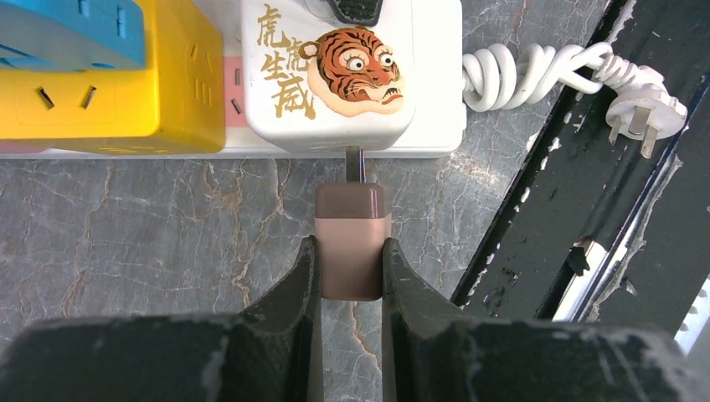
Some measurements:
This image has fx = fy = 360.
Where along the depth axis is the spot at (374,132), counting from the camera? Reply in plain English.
The camera is 11.7 cm from the spot at (374,132).
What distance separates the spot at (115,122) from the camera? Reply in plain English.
The depth is 11.5 cm.
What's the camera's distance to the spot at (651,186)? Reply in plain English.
Depth: 20.2 cm.
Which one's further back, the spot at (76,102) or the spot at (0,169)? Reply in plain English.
Farther: the spot at (0,169)
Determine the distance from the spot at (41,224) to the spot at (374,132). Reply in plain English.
~20.7 cm
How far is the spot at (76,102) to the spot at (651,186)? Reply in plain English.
Straight line: 27.1 cm.
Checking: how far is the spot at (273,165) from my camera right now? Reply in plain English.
Roughly 20.4 cm from the viewpoint.
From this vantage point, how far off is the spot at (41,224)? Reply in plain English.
20.3 cm, roughly.
